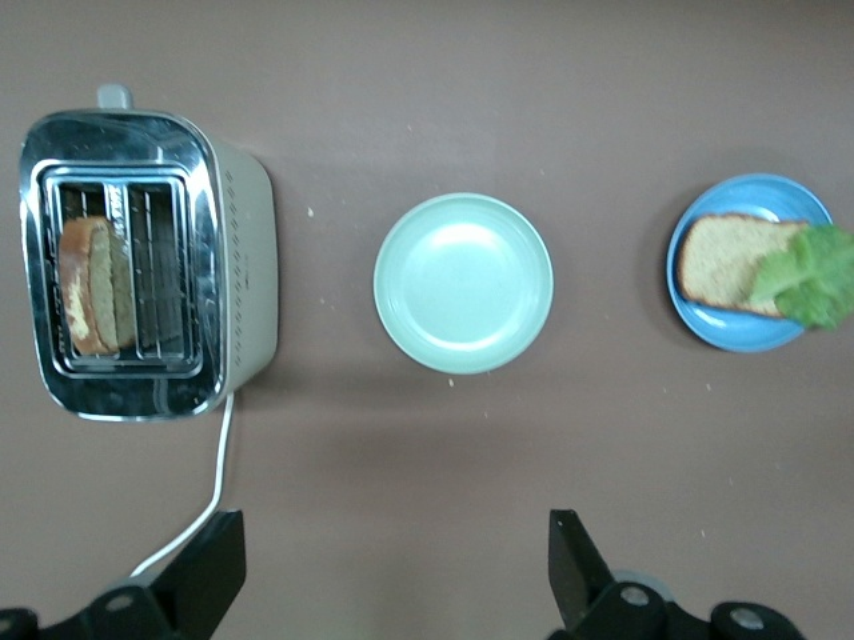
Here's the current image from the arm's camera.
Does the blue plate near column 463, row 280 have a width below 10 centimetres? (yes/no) No.
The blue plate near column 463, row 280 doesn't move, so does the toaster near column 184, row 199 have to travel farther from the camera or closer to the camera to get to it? farther
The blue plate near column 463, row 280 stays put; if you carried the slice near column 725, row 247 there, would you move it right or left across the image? left
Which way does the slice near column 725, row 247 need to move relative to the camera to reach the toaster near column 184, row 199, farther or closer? closer
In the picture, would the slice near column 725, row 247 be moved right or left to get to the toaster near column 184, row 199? left
